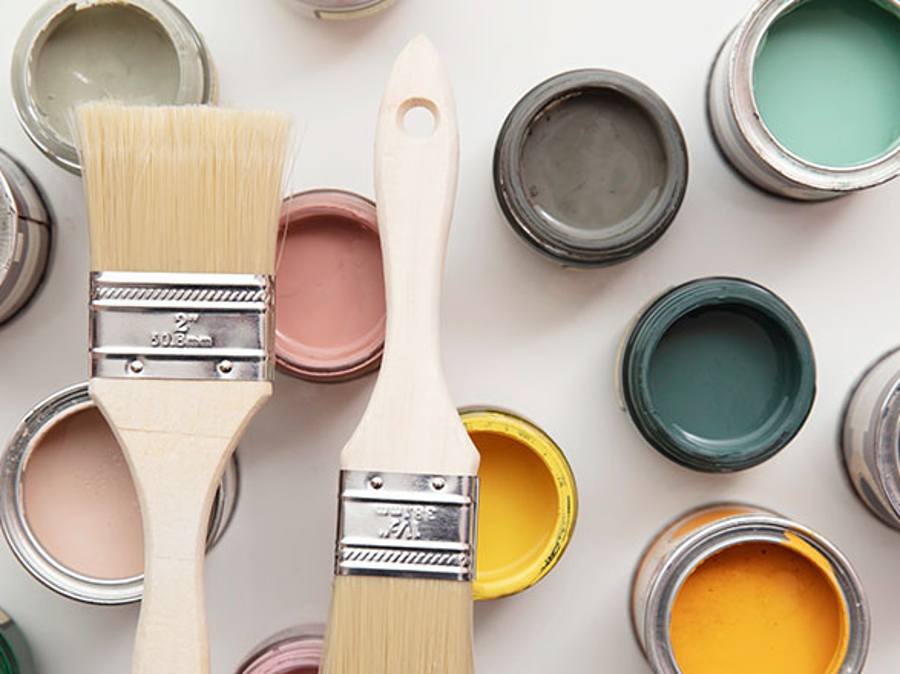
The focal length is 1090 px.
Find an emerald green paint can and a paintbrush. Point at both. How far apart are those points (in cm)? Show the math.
Emerald green paint can: pixel (718, 374), depth ≈ 32.5 cm
Paintbrush: pixel (175, 374), depth ≈ 28.2 cm
Offset in the image plane ≈ 15.1 cm
Depth offset = 32.5 − 28.2 = 4.3 cm
Total distance = √(offset in the image plane² + depth offset²) = √(15.1² + 4.3²) = 15.7 cm
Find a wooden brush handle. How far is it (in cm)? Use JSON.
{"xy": [172, 581], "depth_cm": 27.9}
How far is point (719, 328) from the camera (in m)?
0.33
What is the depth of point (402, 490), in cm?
28.0
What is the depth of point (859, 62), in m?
0.32
